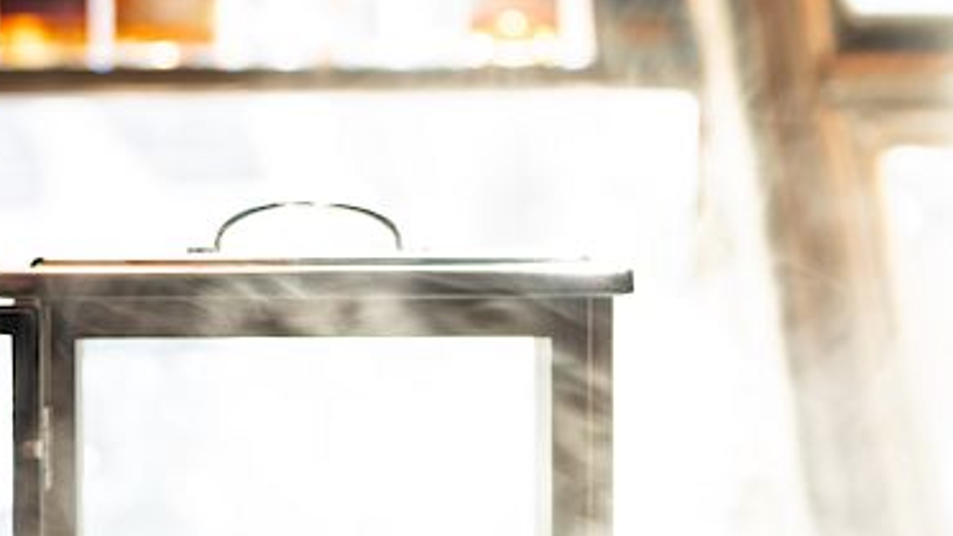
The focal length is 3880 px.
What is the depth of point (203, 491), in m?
1.528
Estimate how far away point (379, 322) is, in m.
1.490
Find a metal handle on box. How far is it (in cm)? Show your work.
Location: (310, 205)
Endpoints: (223, 223), (389, 218)
Size in pixels = √((389 - 223)² + (223 - 218)²) = 166 px
Actual size ≈ 6.8 cm
Distance from the camera = focal length × actual size / size in pixels = 3880 × 6.8 / 166 = 158.9 cm
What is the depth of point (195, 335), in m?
1.489
